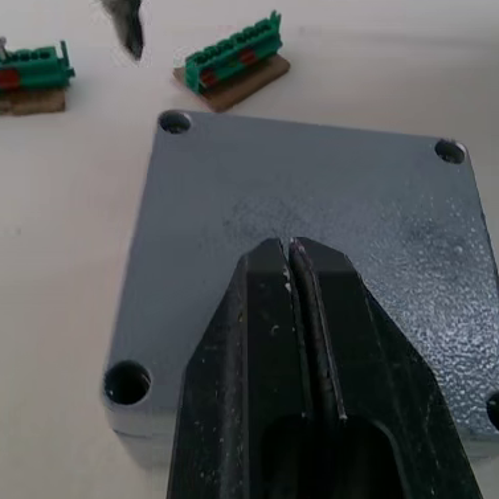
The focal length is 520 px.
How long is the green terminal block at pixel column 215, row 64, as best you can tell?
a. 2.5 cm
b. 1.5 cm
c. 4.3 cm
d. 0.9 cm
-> c
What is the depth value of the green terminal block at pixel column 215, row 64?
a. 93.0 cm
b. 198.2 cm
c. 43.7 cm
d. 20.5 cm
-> d
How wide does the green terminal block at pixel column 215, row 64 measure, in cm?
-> 1.4 cm
